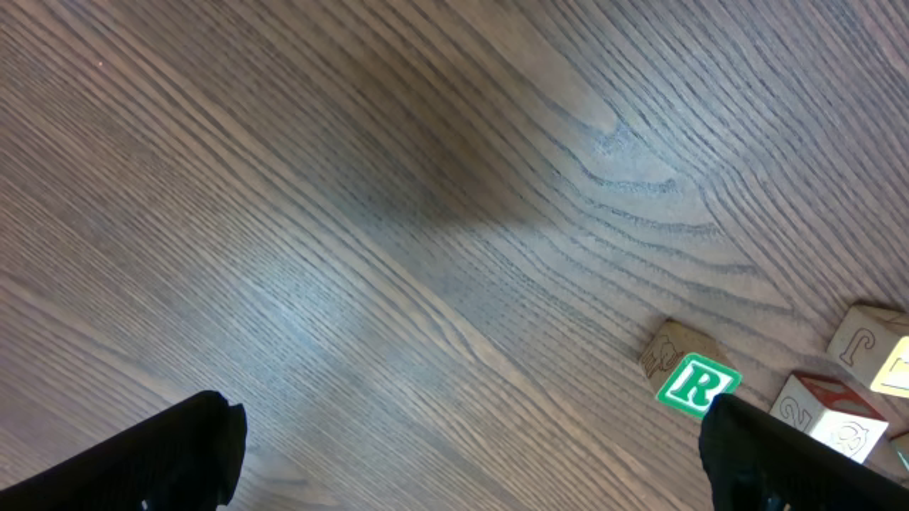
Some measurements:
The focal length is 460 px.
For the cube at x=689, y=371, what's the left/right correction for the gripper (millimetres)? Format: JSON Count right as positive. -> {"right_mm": 109}
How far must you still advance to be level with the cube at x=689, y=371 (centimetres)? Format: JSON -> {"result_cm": 9.8}
